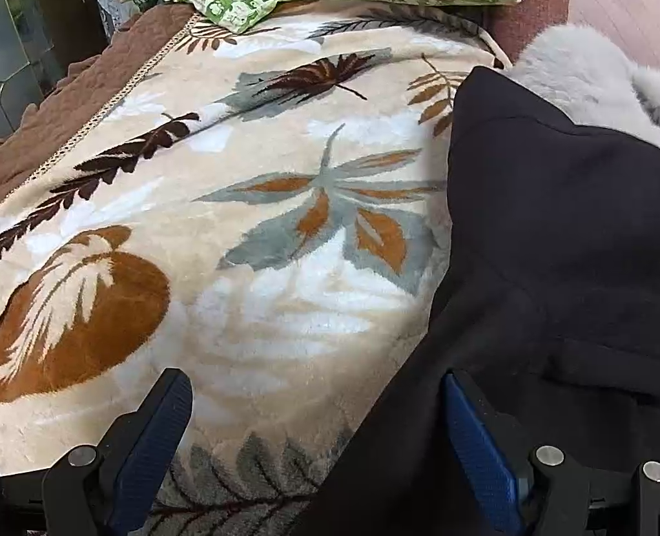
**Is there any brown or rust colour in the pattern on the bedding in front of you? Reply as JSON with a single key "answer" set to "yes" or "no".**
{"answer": "yes"}

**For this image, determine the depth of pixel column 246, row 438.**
15.8 centimetres

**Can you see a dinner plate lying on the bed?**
No, there is no dinner plate in view.

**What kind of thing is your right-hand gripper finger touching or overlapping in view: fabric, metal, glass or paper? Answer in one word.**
Fabric

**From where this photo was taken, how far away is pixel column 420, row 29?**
41.8 centimetres

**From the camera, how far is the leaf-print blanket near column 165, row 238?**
21.4 centimetres

